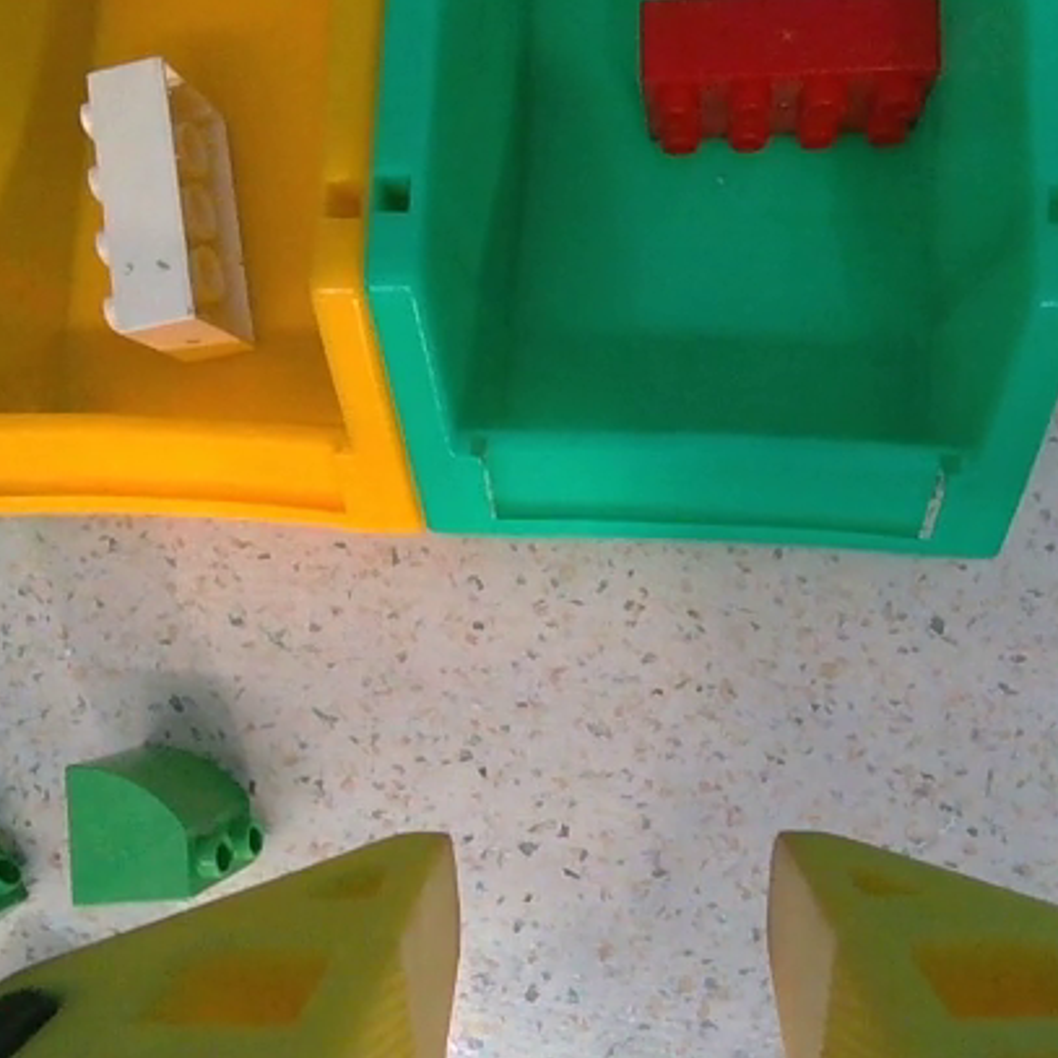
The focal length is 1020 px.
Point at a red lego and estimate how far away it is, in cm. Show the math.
Pixel: (786, 63)
Opposite edges: (640, 76), (941, 62)
Span in the image = √((941 − 640)² + (76 − 62)²) = 301 px
Real span ≈ 6.3 cm
Depth = focal length × real span / span in the image = 1020 × 6.3 / 301 = 21.3 cm
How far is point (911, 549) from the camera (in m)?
0.208
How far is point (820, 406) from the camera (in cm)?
24.0
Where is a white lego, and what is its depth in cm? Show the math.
Pixel: (165, 211)
Opposite edges: (147, 57), (183, 354)
Span in the image = √((183 − 147)² + (354 − 57)²) = 299 px
Real span ≈ 6.9 cm
Depth = focal length × real span / span in the image = 1020 × 6.9 / 299 = 23.5 cm
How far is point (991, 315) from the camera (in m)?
0.185
